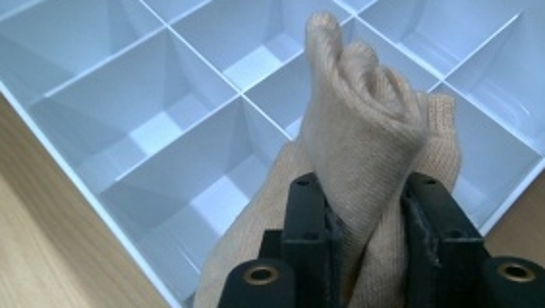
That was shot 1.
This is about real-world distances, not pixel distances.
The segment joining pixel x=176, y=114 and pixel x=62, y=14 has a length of 8 cm.
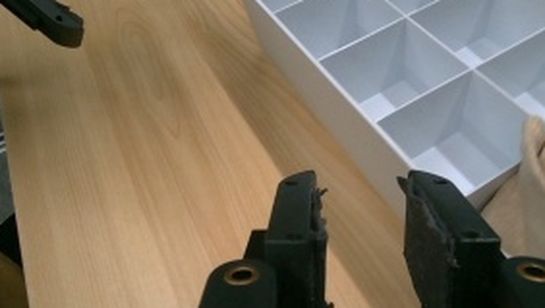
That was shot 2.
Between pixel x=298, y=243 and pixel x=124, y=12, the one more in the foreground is pixel x=298, y=243.
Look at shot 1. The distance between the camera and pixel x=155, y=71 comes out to 25 cm.
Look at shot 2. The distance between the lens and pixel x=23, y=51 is 45 cm.
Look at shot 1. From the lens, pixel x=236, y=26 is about 27 cm away.
